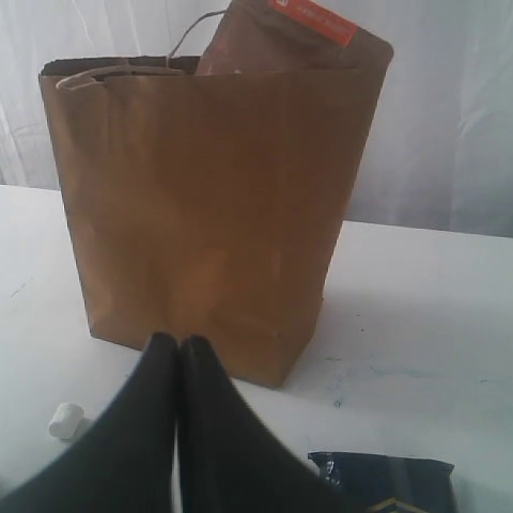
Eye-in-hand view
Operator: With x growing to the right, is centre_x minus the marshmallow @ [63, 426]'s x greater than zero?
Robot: yes
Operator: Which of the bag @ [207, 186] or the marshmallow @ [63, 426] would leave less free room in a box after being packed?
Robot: the bag
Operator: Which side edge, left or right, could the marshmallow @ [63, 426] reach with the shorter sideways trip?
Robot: left
